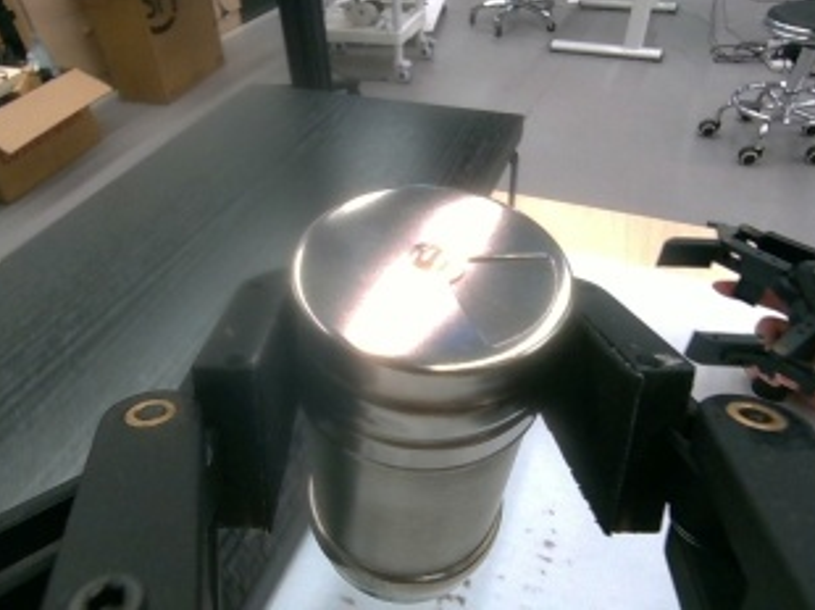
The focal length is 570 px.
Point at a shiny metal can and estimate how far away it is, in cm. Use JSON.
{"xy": [432, 280], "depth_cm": 8.1}
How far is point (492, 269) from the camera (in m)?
0.084
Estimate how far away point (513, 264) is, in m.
0.084
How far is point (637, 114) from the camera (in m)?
2.190
